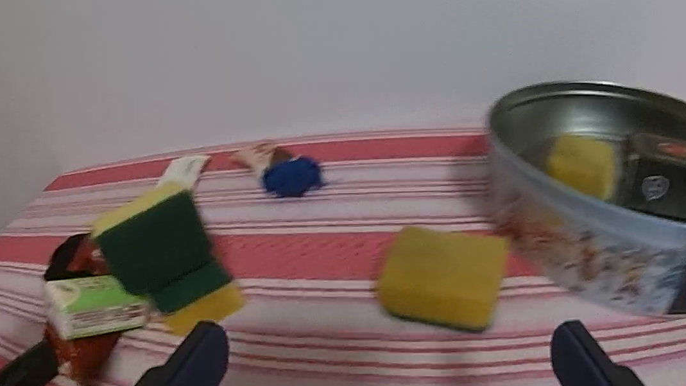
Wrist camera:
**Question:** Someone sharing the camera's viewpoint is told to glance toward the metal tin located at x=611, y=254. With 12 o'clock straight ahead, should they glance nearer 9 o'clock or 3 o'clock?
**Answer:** 3 o'clock.

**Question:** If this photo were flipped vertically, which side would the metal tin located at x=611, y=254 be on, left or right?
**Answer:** Right.

